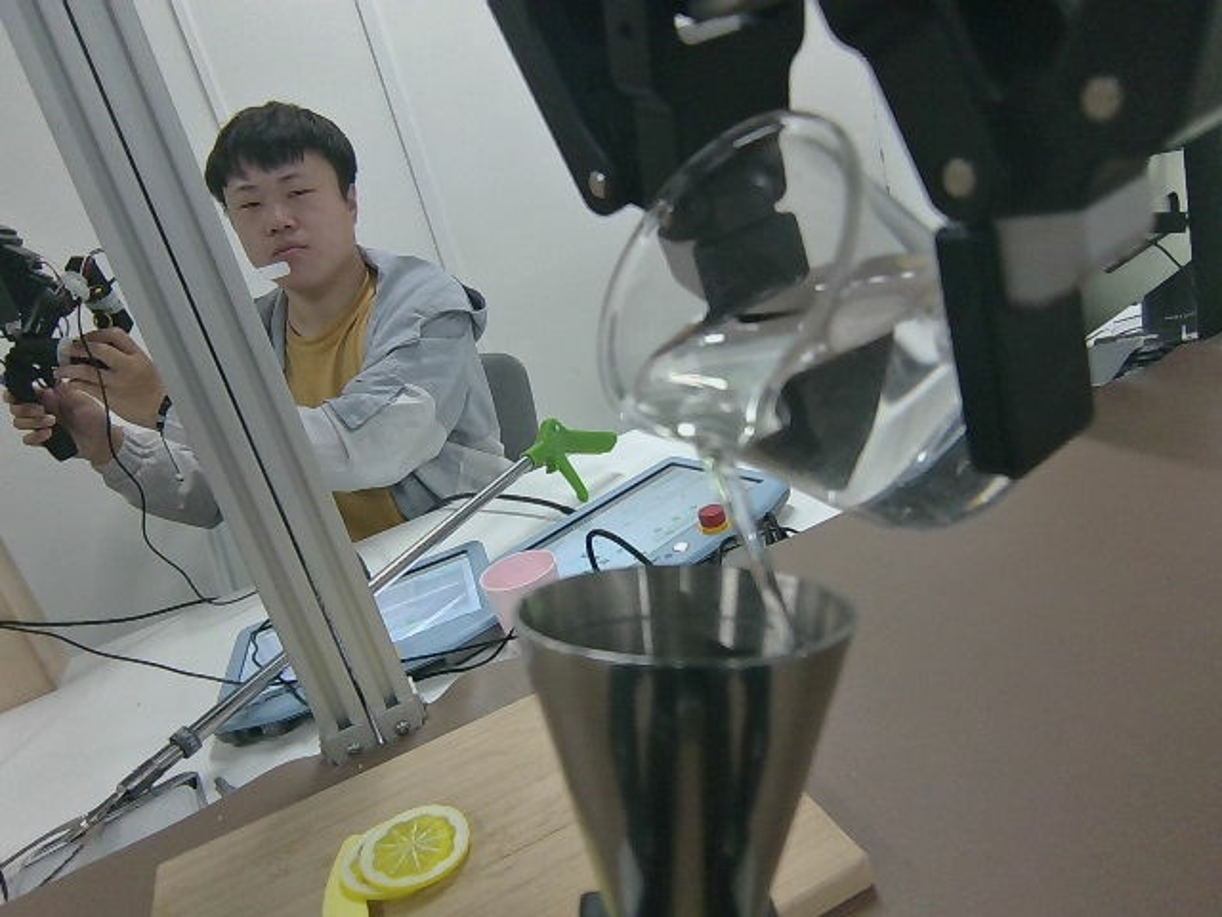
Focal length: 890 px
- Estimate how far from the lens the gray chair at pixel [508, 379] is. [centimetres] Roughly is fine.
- approximately 165cm
